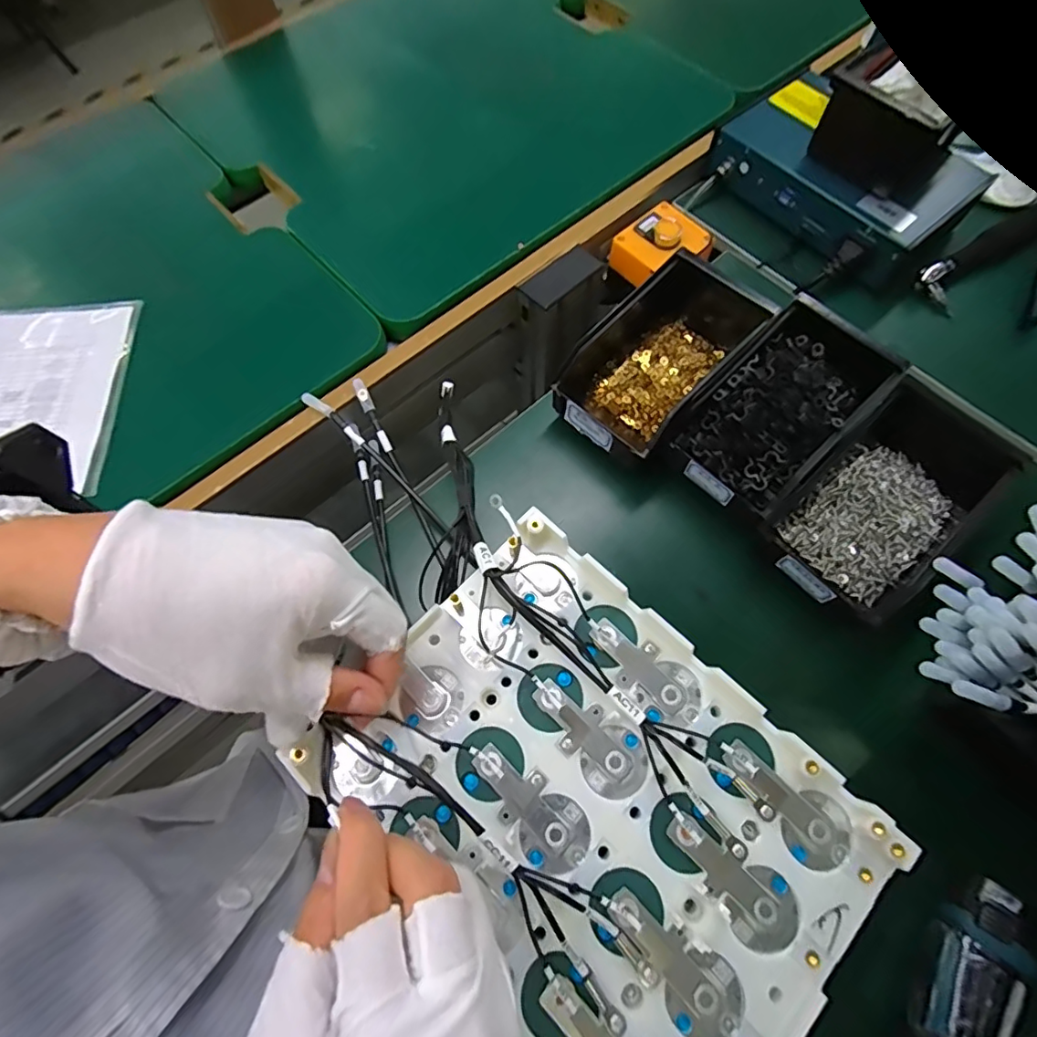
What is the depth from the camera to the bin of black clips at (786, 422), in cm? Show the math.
Opposite edges: (851, 331), (703, 490)
Physical size parallel to the image plane ≈ 18.0 cm
Size in the image = √((851 − 703)² + (490 − 331)²) = 217 px
Focal length ≈ 550 px
Distance from the camera = focal length × physical size / size in the image = 550 × 18.0 / 217 = 45.6 cm
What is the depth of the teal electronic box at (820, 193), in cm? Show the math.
Opposite edges: (753, 105), (946, 232)
Physical size parallel to the image plane ≈ 24.1 cm
Size in the image = √((946 − 753)² + (232 − 105)²) = 231 px
Distance from the camera = focal length × physical size / size in the image = 550 × 24.1 / 231 = 57.4 cm
